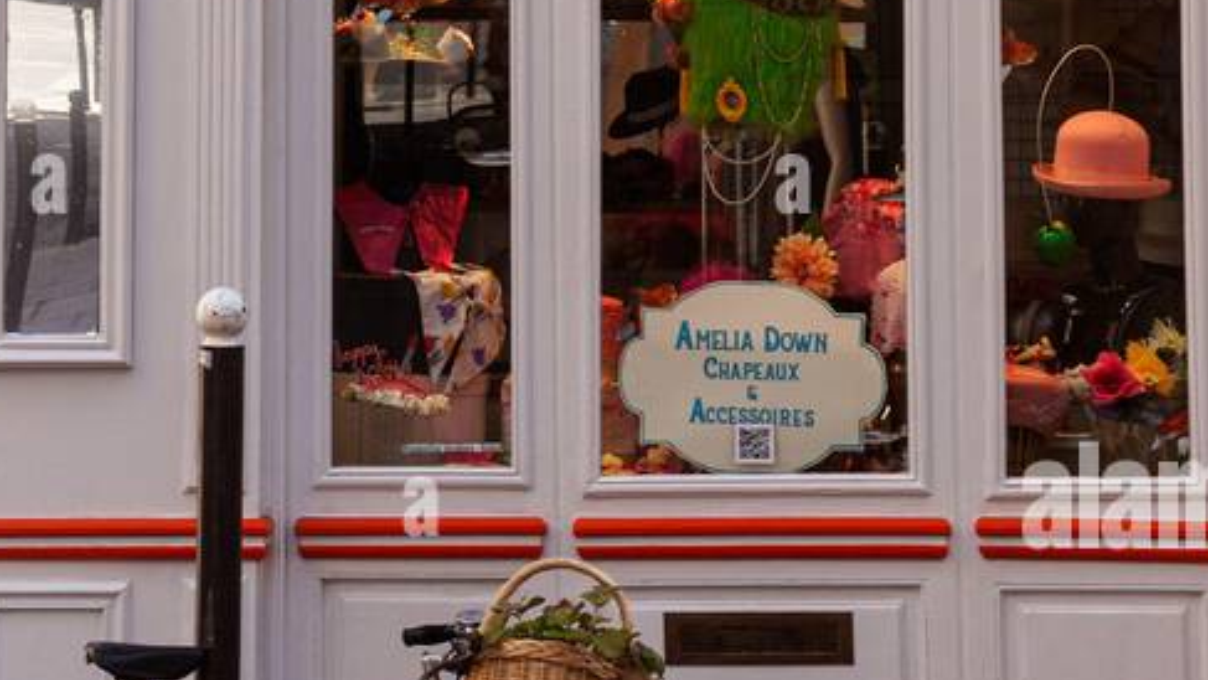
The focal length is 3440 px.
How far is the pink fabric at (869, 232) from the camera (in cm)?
784.4
